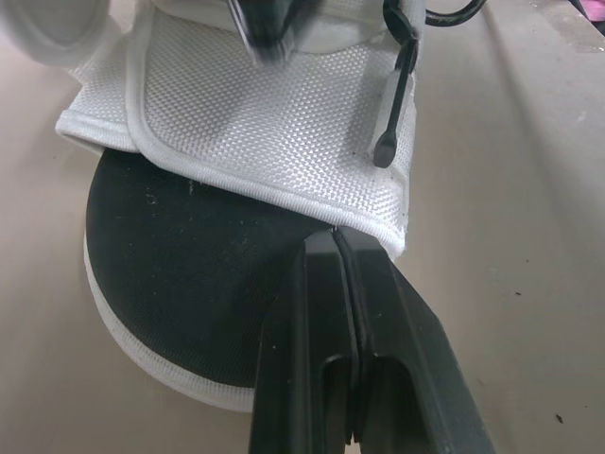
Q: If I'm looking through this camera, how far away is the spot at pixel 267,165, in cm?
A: Roughly 9.4 cm
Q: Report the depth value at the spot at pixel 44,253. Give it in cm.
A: Roughly 10.9 cm
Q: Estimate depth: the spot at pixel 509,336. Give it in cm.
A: Roughly 9.8 cm
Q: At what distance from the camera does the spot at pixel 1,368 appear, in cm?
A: Roughly 9.2 cm
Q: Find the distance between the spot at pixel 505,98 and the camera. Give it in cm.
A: Roughly 16.4 cm
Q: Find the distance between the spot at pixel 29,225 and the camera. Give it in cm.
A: Roughly 11.7 cm
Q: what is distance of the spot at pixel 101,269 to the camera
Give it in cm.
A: Roughly 10.0 cm
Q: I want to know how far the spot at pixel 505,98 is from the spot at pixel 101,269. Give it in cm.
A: Roughly 17.2 cm
